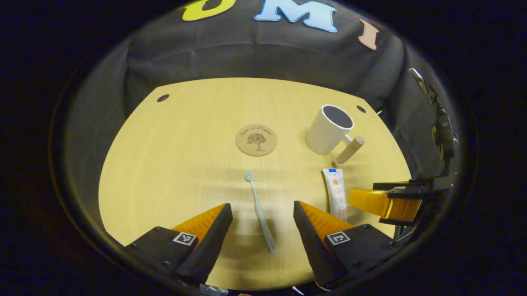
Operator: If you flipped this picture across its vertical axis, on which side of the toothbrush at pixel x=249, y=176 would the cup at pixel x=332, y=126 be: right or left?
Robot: left
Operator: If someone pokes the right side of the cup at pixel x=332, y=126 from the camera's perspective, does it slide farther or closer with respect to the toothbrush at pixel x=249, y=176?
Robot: closer
